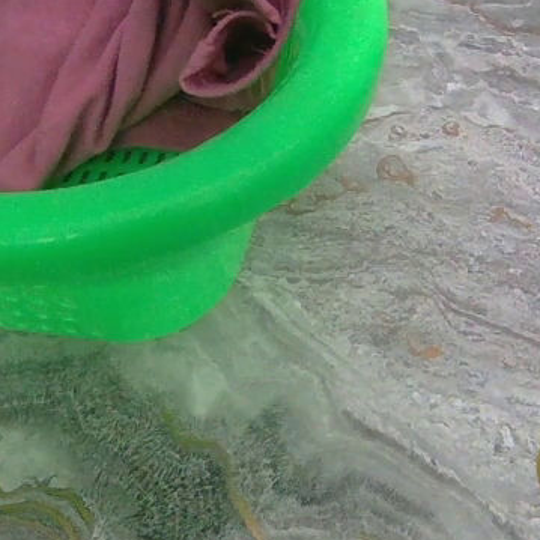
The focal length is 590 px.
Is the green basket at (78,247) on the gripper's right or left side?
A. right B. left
B.
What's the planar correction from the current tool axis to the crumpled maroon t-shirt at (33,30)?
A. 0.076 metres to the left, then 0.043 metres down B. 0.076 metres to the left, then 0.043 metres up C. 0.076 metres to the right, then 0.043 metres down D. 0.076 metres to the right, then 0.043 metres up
B.
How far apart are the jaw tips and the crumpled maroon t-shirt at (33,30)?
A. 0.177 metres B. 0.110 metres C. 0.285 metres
A.
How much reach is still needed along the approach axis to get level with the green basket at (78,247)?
0.008 metres
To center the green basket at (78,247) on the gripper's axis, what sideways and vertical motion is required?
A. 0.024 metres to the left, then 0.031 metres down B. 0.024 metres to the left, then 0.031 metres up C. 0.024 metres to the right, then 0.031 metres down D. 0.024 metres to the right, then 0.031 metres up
B.
